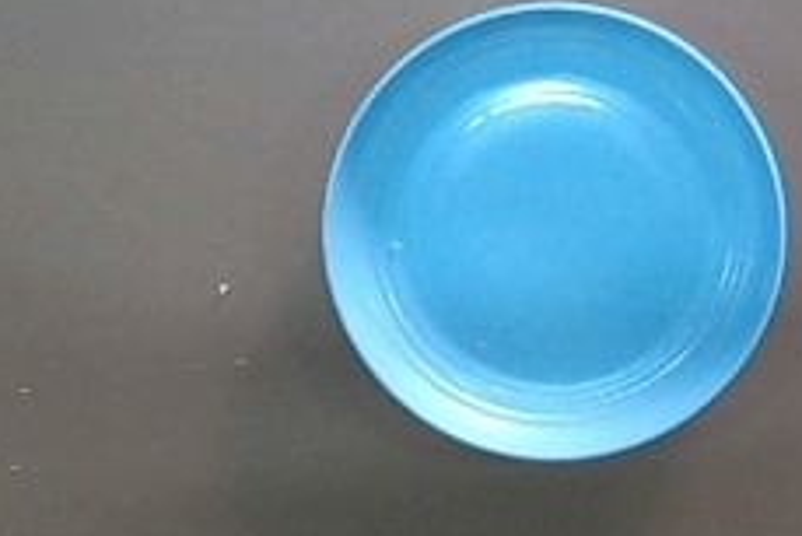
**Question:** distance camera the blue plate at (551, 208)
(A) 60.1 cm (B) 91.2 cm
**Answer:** (A) 60.1 cm

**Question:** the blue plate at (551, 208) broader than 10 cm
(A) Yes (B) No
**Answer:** (A) Yes

